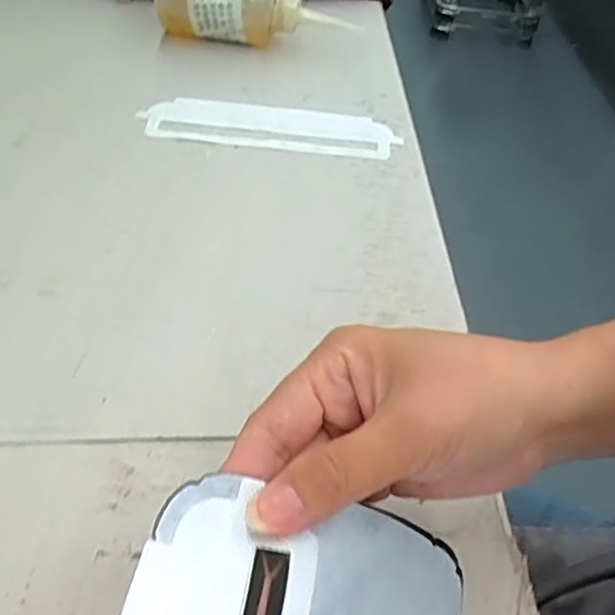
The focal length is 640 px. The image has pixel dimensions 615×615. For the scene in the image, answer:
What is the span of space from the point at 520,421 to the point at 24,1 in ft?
1.903

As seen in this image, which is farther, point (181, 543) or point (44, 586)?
point (44, 586)

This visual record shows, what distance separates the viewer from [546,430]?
0.217 metres

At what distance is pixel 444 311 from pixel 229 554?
0.220 meters

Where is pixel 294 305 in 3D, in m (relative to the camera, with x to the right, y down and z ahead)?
(-0.007, -0.001, 0.364)

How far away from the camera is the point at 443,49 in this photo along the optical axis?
2002 mm

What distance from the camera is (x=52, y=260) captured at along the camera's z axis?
1.227 feet

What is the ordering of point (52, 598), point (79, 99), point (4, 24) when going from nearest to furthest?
point (52, 598) → point (79, 99) → point (4, 24)

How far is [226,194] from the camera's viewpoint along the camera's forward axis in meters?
0.416

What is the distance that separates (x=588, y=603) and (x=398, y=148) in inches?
12.53

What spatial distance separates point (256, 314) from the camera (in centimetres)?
35.8

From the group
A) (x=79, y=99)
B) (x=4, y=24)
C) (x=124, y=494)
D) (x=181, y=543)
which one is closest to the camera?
(x=181, y=543)

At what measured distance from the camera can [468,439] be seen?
19.9 cm

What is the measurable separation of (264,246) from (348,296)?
0.198ft

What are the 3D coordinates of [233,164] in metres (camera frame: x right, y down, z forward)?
(-0.050, -0.098, 0.440)

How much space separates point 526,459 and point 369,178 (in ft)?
0.885

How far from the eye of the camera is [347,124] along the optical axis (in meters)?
0.481

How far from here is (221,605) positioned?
0.610 feet

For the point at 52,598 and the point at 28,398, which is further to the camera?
the point at 28,398

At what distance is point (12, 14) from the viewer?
0.565 m

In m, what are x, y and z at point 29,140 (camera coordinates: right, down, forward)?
(-0.192, -0.116, 0.445)

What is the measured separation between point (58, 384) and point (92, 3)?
40.2 cm
